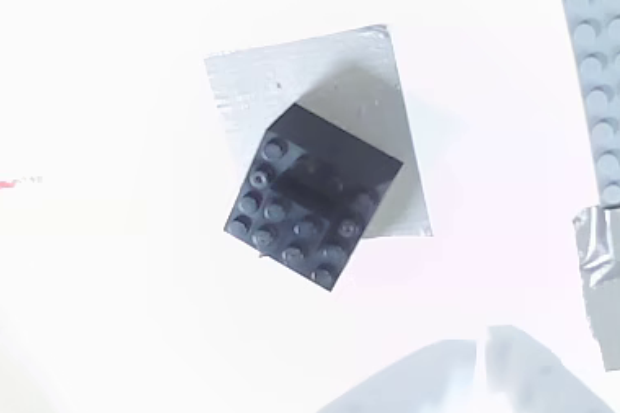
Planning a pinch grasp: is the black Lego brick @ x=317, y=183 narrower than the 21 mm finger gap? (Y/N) N
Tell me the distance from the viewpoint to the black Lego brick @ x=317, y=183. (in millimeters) around 216 mm
